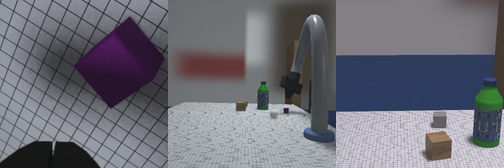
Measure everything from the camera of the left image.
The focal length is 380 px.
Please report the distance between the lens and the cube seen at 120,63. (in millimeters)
158 mm
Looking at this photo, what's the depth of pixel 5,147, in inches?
9.5 in
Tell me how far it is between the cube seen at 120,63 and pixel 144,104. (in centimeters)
4.1 cm
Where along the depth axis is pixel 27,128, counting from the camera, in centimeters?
22.8 cm
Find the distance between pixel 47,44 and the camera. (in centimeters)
19.8 cm
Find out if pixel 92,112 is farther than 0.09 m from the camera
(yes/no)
Yes
